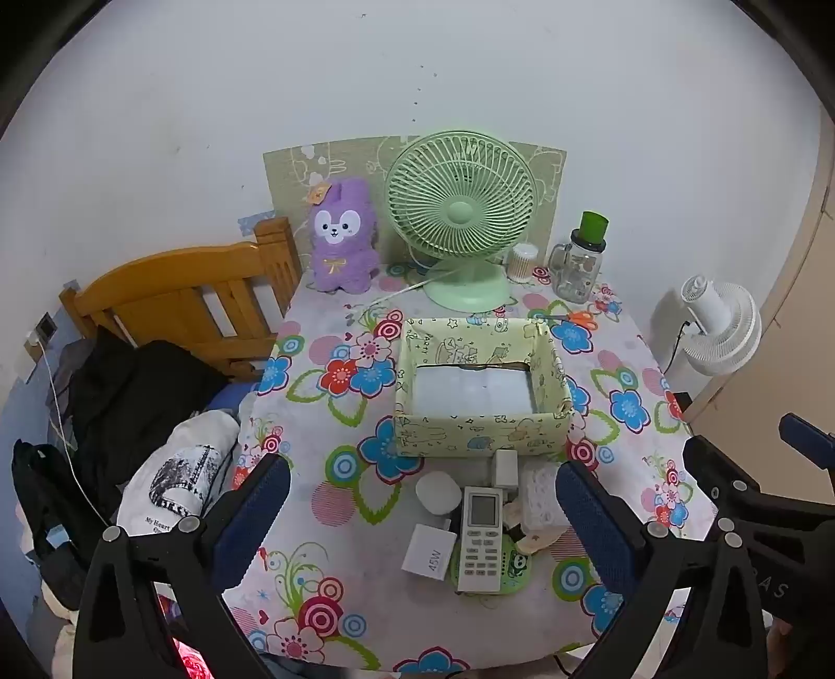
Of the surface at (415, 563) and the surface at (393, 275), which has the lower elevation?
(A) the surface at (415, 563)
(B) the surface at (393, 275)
(B)
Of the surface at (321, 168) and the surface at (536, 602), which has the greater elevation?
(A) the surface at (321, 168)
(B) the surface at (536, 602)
(A)
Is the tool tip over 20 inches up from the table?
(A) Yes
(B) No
(B)
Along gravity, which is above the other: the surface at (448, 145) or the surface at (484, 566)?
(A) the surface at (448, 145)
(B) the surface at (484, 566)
(A)
